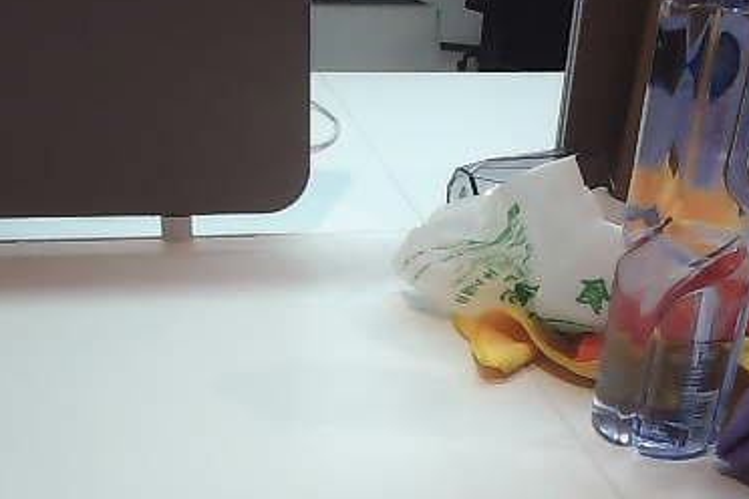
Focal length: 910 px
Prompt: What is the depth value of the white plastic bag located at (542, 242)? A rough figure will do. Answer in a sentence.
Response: The distance between the lens and the white plastic bag located at (542, 242) is 50 centimeters.

